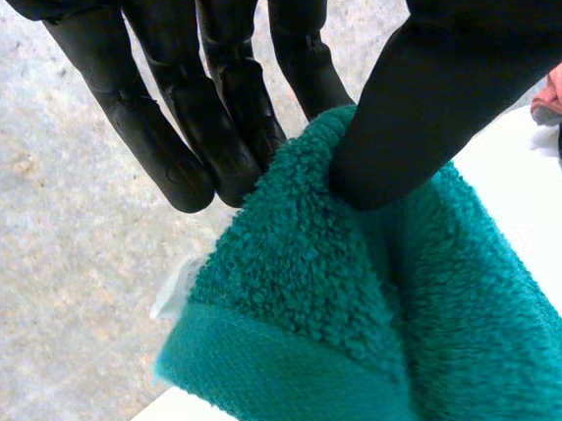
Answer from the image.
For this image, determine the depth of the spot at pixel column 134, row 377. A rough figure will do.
~62cm.

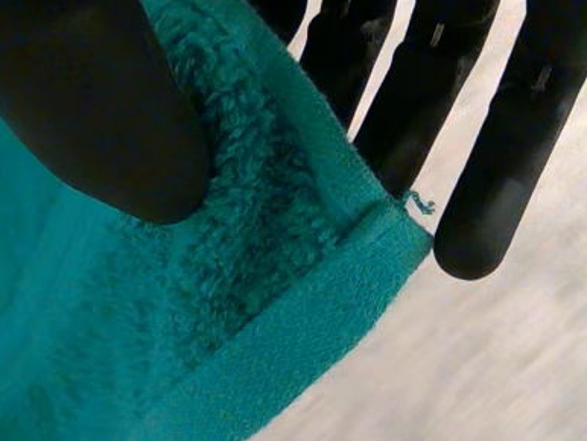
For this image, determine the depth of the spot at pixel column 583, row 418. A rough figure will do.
~50cm.

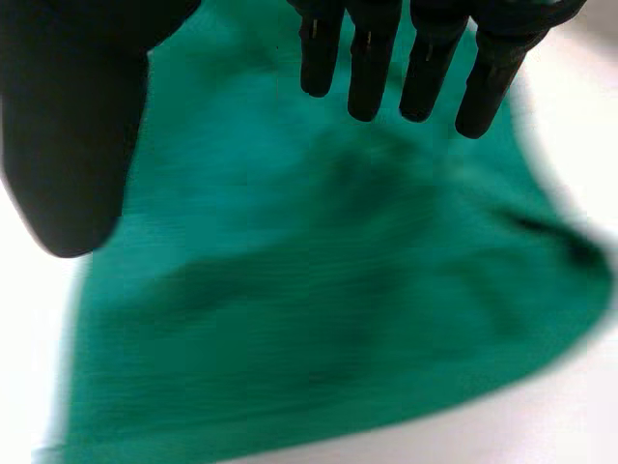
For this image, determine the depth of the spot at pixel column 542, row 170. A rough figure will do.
~33cm.

